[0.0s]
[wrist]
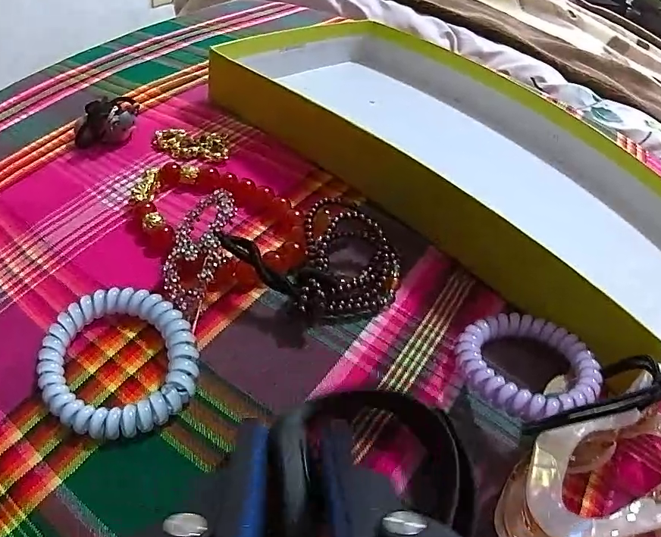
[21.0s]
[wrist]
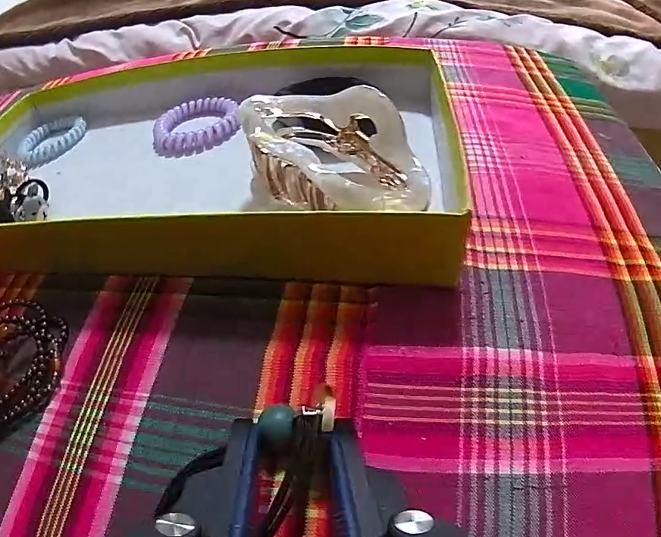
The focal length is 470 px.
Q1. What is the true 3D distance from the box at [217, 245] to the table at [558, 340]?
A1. Straight line: 0.122 metres.

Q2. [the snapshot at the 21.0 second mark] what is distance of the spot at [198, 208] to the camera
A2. Maybe 0.200 metres.

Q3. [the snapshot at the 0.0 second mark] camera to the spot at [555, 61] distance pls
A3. Estimated at 0.620 metres.

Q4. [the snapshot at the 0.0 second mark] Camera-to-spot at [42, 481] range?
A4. That's 0.103 metres.

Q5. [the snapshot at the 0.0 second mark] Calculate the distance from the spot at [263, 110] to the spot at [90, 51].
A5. Looks like 0.203 metres.

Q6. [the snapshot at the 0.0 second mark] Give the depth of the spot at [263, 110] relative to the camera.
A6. Roughly 0.230 metres.

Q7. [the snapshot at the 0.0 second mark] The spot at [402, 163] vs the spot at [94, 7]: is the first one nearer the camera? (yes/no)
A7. yes

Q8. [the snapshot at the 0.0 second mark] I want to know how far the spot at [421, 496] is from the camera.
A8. 0.121 metres.

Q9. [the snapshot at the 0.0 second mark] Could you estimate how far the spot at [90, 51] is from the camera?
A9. Around 0.314 metres.

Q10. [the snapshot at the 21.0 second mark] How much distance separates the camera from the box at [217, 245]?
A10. I'd estimate 0.158 metres.

